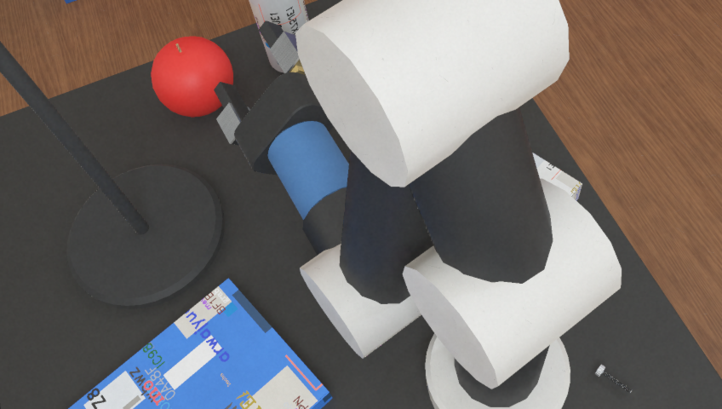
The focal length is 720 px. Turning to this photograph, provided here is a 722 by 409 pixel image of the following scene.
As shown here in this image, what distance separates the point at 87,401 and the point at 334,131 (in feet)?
1.121

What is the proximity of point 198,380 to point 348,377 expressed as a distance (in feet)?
0.412

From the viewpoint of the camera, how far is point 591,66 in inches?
65.06

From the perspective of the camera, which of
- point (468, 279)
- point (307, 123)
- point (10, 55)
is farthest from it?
point (307, 123)

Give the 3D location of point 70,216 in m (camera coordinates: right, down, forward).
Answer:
(-0.293, 0.012, 0.724)

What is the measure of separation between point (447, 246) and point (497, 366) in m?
0.069

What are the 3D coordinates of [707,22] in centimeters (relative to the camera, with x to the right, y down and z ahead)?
(80.9, -42.4, 167.6)

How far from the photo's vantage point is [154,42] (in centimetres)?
185.8

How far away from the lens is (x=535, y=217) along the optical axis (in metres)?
0.368

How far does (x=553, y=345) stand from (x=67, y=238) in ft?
1.548

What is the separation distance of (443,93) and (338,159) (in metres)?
0.308

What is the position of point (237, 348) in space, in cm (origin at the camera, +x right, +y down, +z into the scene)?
(-10.5, 12.2, 61.3)

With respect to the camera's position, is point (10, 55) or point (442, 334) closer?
point (442, 334)

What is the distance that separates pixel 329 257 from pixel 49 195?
35.9cm

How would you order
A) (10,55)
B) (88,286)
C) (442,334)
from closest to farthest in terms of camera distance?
(442,334), (10,55), (88,286)

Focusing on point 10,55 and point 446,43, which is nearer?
point 446,43

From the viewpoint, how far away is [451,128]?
30.6 cm

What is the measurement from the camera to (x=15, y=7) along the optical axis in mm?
1990

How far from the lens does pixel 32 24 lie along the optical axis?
76.65 inches

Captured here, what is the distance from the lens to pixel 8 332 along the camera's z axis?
667 mm

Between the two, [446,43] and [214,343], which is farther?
[214,343]

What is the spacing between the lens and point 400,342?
2.026 ft

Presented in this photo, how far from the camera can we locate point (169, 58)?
2.343 feet
